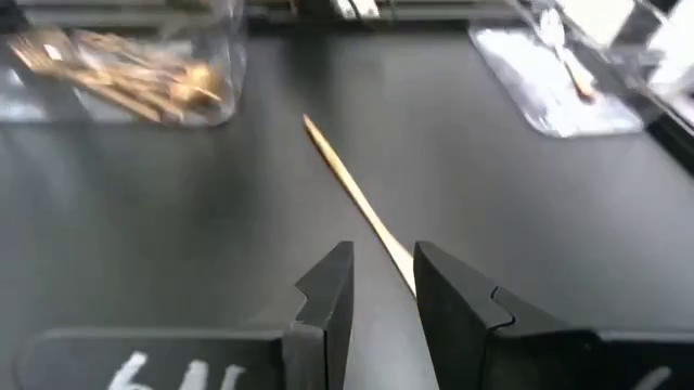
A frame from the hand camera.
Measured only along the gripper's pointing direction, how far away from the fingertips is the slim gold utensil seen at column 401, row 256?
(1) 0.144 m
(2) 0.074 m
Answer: 1
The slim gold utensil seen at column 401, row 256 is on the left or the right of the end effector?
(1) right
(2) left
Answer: 1
